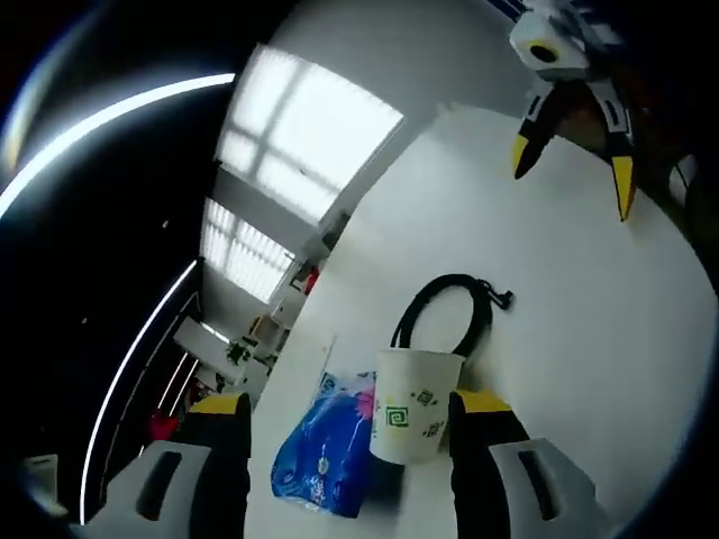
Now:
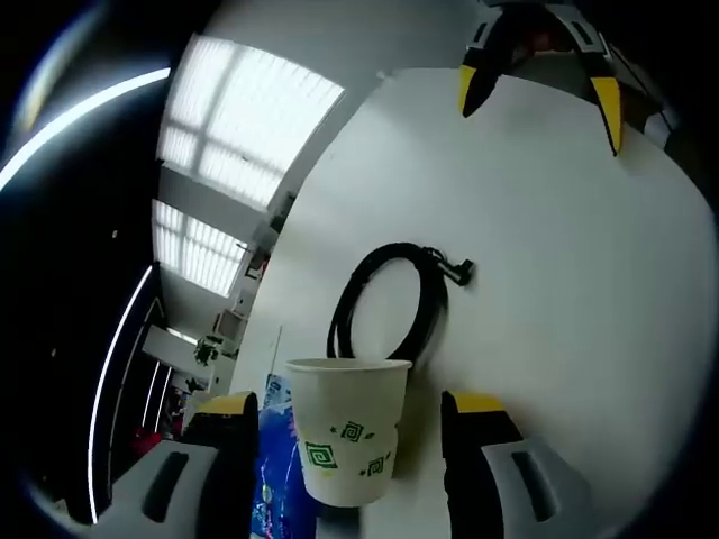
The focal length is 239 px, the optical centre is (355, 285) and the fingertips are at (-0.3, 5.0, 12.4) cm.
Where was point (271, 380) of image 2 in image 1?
[326, 378]
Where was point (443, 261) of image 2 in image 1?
[491, 290]
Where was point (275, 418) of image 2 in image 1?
[346, 400]
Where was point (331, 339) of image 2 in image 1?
[394, 344]
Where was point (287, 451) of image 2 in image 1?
[350, 426]
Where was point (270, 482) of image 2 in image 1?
[328, 454]
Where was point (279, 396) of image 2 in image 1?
[333, 392]
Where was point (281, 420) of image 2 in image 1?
[350, 402]
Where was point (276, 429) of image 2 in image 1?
[343, 411]
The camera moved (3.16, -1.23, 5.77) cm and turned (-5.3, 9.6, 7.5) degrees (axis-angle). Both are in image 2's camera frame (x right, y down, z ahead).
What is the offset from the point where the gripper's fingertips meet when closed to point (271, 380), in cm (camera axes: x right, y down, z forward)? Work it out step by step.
Match in image 1: (326, 378)
Lens distortion: too large to triangulate
Depth by eye ≈ 33.8 cm
Right of the camera ≈ -13.2 cm
Down from the camera ≈ 14.9 cm
Offset = (right, down, depth) - fingertips = (-13.2, 14.9, 33.8) - (-0.3, 5.0, 12.4) = (-12.9, 9.9, 21.4) cm
Would the fingertips close on that exact spot? no
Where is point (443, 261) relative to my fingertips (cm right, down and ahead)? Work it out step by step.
Match in image 1: (491, 290)
Lens distortion: too large to triangulate
Depth by eye ≈ 17.5 cm
Right of the camera ≈ 6.8 cm
Down from the camera ≈ -1.9 cm
Offset = (right, down, depth) - fingertips = (6.8, -1.9, 17.5) - (-0.3, 5.0, 12.4) = (7.1, -6.9, 5.1) cm
Would the fingertips close on that exact spot? no
